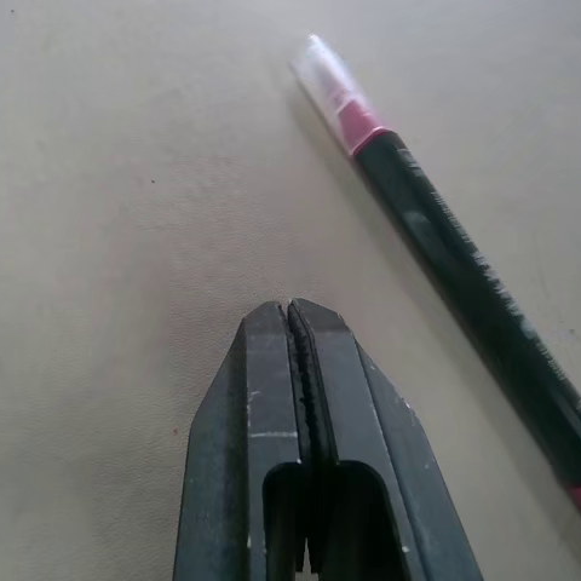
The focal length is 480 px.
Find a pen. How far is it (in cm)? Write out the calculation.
Pixel: (465, 285)
Endpoints: (456, 318), (504, 286)
Apparent size = sqrt((504 - 456)^2 + (318 - 286)^2) = 58 px
Physical size: about 1.2 cm
Distance from the camera = focal length * physical size / apparent size = 480 * 1.2 / 58 = 9.9 cm
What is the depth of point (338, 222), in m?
0.11
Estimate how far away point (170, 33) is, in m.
0.13
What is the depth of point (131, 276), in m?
0.11
